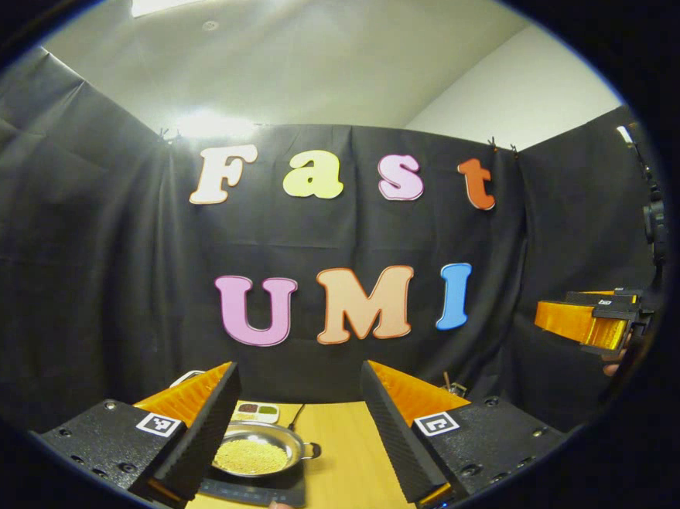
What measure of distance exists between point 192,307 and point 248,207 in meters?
0.475

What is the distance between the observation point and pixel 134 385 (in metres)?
0.553

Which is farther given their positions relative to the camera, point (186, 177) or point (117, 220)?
point (186, 177)

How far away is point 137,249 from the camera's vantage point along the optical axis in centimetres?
68.8

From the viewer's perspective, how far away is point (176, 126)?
96.0 centimetres

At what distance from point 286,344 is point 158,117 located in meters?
1.494

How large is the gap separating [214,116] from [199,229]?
32.37 inches

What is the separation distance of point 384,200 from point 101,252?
3.314 feet

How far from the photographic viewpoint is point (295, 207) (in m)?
0.847

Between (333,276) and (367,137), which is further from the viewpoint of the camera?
(367,137)

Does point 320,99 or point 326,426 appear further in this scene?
point 320,99

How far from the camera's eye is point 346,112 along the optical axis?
1.285m

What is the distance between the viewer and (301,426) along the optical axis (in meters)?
0.624

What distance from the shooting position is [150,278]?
731 mm

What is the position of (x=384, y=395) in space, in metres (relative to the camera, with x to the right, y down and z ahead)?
(0.023, 0.074, 0.096)

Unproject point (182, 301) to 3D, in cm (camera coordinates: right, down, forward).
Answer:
(-58.3, 20.6, 77.4)

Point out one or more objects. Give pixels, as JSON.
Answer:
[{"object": "dark cable", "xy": [292, 425]}, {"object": "shiny steel pot", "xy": [262, 454]}, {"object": "dark induction cooktop", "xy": [262, 490]}]

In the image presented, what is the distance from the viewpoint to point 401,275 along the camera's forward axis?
2.746ft
